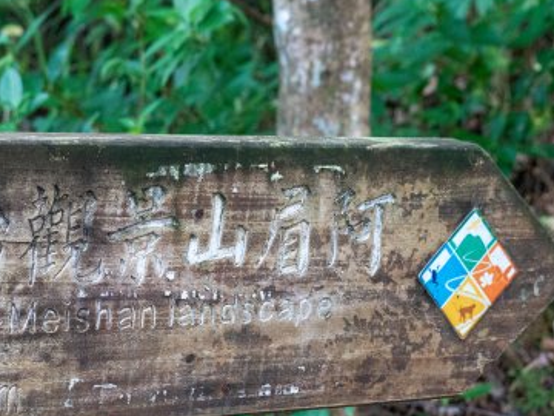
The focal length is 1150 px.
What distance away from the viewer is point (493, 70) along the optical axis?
3.66m

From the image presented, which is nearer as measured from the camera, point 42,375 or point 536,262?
point 42,375

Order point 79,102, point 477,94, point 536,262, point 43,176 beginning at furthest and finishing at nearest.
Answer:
point 477,94
point 79,102
point 536,262
point 43,176

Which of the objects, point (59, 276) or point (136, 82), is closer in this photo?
point (59, 276)

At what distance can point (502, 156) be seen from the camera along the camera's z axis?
10.6 feet

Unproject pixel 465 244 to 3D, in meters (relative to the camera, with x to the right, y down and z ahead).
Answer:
(0.27, 0.05, 1.66)

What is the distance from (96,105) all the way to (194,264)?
5.37ft

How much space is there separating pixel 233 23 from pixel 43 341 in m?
2.28

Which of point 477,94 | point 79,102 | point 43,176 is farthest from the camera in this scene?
point 477,94

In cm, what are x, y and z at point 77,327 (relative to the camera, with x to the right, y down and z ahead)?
(-24, 14, 139)

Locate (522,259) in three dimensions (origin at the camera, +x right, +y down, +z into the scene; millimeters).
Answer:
(357, 76, 1704)

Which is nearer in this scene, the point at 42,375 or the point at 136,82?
the point at 42,375

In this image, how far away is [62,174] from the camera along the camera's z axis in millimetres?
1348

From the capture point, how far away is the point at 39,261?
1350 millimetres

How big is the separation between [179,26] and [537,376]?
1.42 m

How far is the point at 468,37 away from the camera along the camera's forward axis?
3.03m

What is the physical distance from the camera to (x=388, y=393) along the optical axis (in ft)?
5.36

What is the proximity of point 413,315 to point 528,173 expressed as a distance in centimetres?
226

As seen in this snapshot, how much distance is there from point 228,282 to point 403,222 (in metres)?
0.28

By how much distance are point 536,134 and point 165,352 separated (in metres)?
2.50

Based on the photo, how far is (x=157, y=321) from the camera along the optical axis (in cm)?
144

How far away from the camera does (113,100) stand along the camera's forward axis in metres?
3.02

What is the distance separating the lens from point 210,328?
4.83 ft
